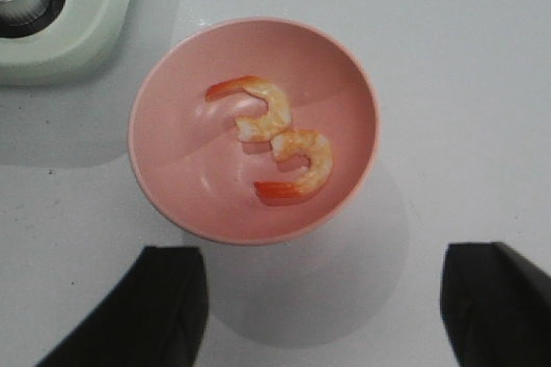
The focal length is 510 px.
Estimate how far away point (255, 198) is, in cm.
31.0
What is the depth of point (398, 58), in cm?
35.9
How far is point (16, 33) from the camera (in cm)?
29.4
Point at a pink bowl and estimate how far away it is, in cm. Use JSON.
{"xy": [195, 171], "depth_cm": 31.0}
